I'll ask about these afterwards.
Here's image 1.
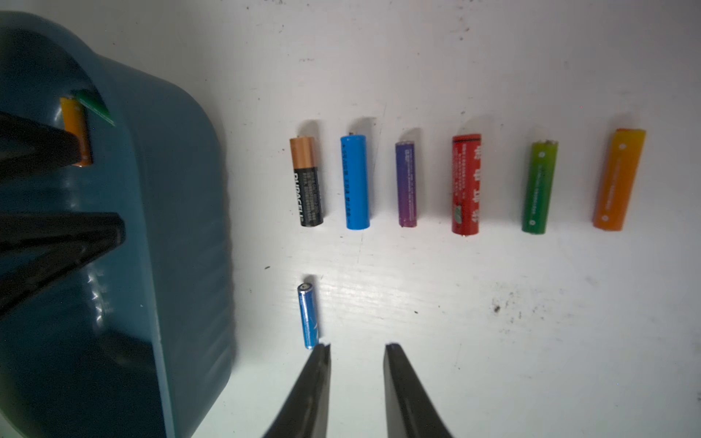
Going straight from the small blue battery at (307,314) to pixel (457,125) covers 13.9 centimeters.
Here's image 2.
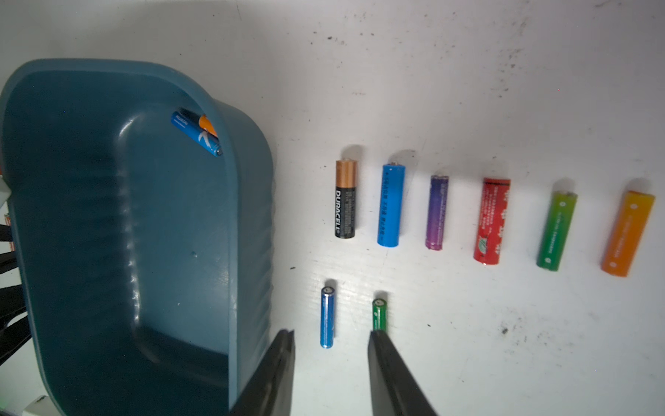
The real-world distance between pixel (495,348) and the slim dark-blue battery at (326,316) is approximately 11.5 centimeters.
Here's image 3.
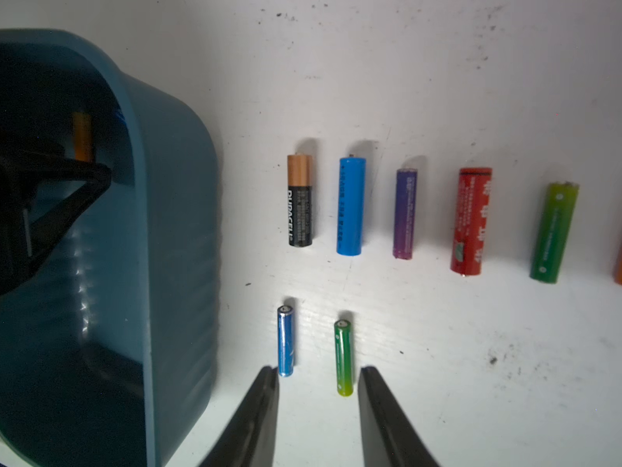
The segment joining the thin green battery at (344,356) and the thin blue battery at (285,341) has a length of 3.8 centimeters.
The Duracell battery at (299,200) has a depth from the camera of 14.4 centimeters.
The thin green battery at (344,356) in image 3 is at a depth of 15.7 centimeters.
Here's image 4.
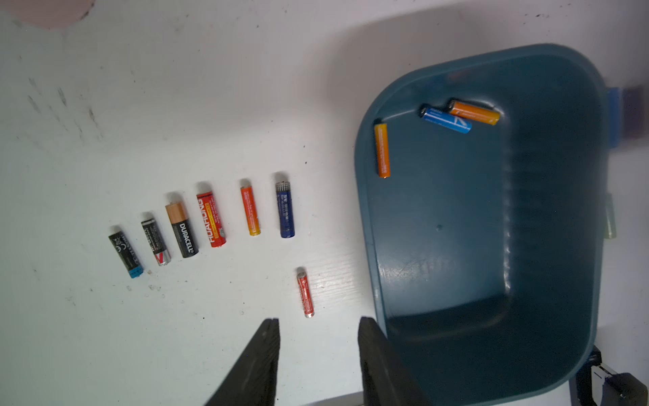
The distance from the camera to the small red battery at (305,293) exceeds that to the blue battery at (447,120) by 3.2 centimeters.
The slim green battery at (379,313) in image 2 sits 17.7 centimeters from the camera.
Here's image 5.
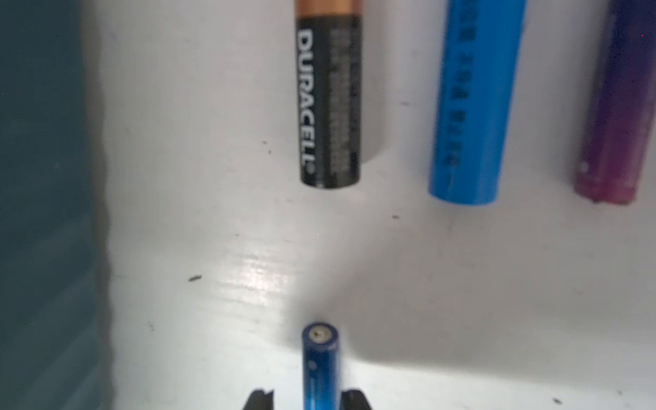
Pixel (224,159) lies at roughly 9.2 centimeters from the camera.
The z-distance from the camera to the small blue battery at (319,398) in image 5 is 9.3 centimeters.
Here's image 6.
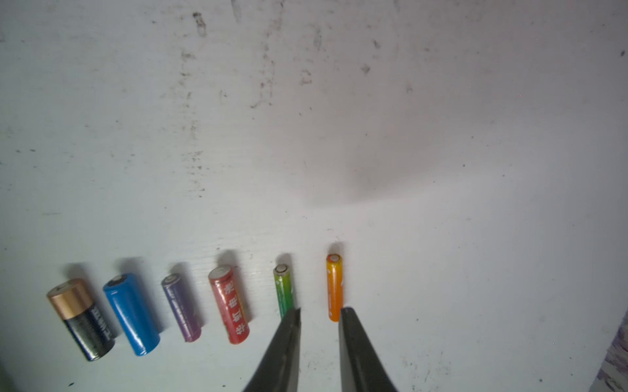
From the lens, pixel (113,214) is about 12.2 centimeters away.
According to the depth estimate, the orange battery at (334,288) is 14.0 centimeters from the camera.
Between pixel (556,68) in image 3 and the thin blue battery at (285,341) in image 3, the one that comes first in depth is pixel (556,68) in image 3.
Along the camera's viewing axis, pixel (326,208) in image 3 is 15.3 centimeters out.
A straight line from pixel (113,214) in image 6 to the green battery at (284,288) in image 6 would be 10.3 centimeters long.
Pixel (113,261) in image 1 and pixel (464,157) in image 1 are 26.6 centimeters apart.
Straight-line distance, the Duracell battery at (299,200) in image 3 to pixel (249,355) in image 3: 11.5 centimeters.
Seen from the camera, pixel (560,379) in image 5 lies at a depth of 10.3 centimeters.
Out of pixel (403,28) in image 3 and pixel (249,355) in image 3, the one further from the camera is pixel (249,355) in image 3.
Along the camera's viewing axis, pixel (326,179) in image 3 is 15.0 centimeters out.
